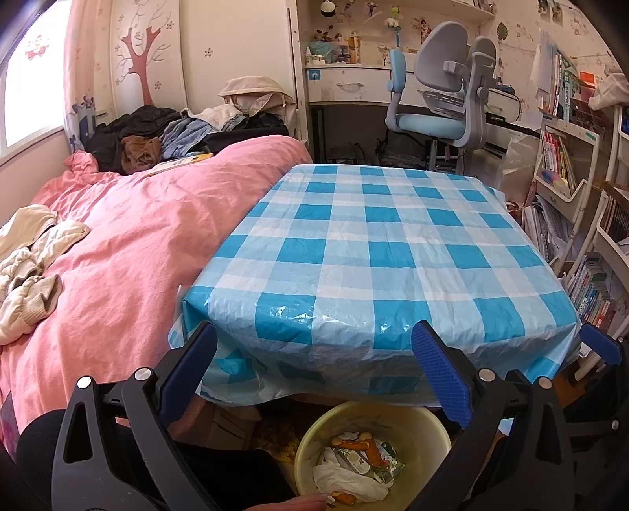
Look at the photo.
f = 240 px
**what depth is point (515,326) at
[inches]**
6.9 inches

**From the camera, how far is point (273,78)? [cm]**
91.9 centimeters

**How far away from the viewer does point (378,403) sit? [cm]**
29.2 centimeters

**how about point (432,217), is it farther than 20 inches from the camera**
No

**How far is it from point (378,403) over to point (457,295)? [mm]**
193 millimeters

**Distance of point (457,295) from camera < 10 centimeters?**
No

